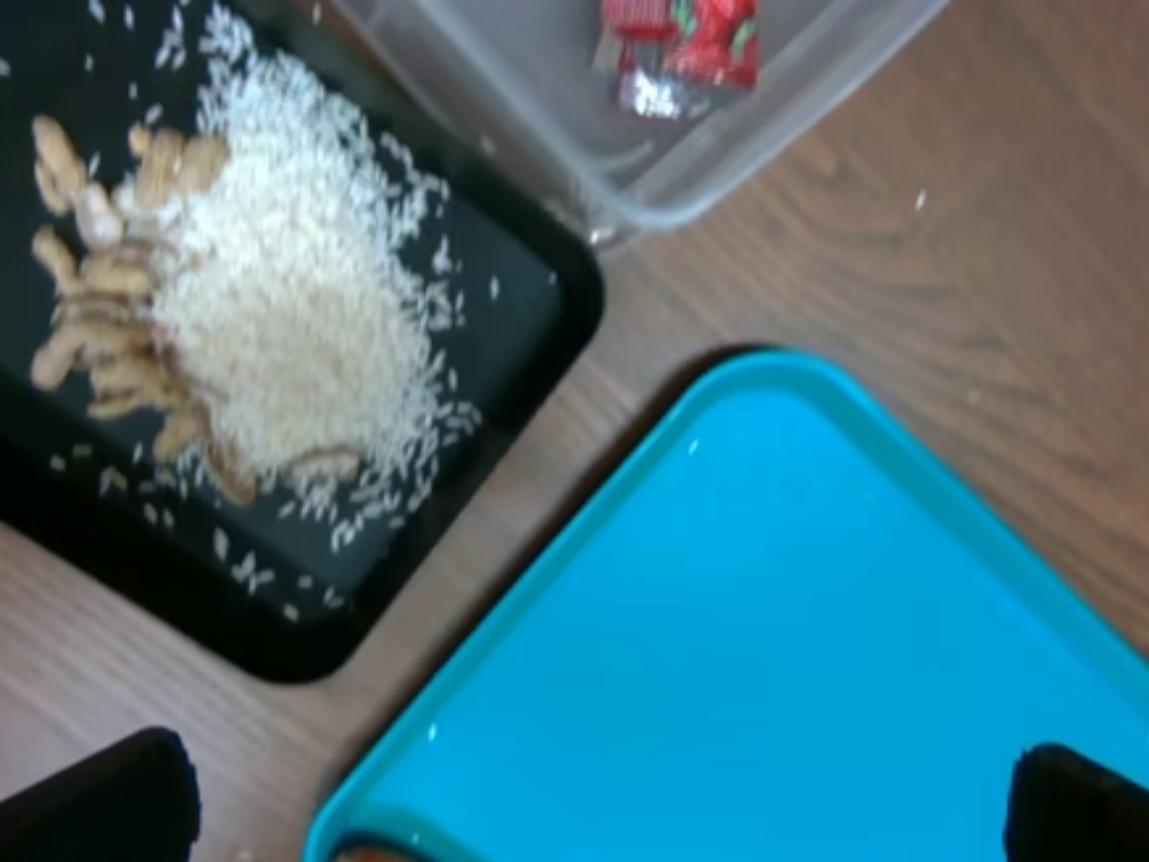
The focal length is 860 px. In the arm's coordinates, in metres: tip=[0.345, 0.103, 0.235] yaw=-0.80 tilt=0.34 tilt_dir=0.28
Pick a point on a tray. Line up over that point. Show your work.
Tray: pixel (698, 758)
Going straight down, the gripper lands at: (496, 467)
Error right in the image ≈ 0.083 m
Error up in the image ≈ -0.125 m
Image right, in the arm's axes = (cos(yaw), sin(yaw)) = (cos(-0.80), sin(-0.80)) = (0.697, -0.717)
Image up, in the arm's axes = (-sin(yaw), cos(yaw)) = (0.717, 0.697)
Move = error right * image right + error up * image up = 0.083 * (0.697, -0.717) + (-0.125) * (0.717, 0.697) = (-0.032, -0.147) m
New position = tip + move = (0.345, 0.103) + (-0.032, -0.147) = (0.313, -0.044) m
Length of the move = sqrt((-0.032)^2 + (-0.147)^2) = 0.150 m
Lined up to begin with (within 0.02 m)? 0.150 >= 0.02, so no
